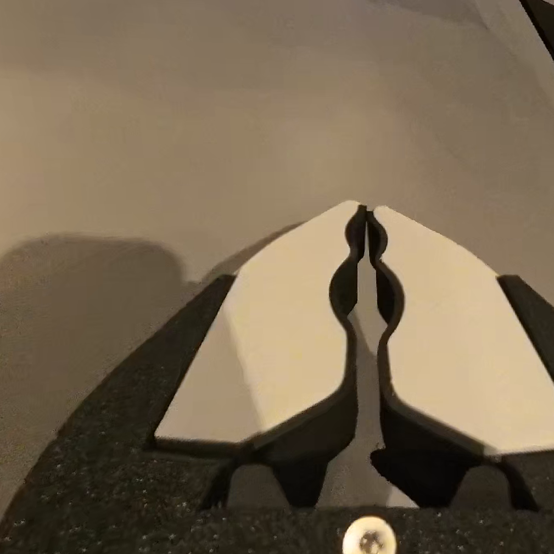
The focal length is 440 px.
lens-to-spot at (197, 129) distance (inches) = 7.1
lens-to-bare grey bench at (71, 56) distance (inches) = 6.7
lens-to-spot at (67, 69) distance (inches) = 6.6
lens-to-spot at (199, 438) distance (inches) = 2.7
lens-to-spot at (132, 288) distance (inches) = 5.8
